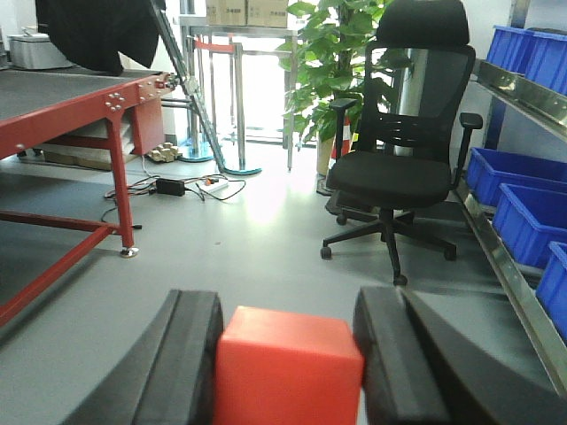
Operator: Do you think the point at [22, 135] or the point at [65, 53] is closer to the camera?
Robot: The point at [22, 135]
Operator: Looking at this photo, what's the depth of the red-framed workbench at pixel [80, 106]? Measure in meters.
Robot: 1.60 m
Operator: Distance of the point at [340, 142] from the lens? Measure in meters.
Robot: 2.03 m
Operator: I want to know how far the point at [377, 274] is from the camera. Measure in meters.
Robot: 1.92 m
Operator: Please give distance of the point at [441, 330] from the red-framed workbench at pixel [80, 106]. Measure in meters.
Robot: 1.73 m
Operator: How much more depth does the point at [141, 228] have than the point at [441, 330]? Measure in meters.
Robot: 2.18 m
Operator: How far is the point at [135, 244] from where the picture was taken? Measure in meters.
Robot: 2.13 m
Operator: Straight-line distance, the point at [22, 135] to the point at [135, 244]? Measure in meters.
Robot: 0.88 m
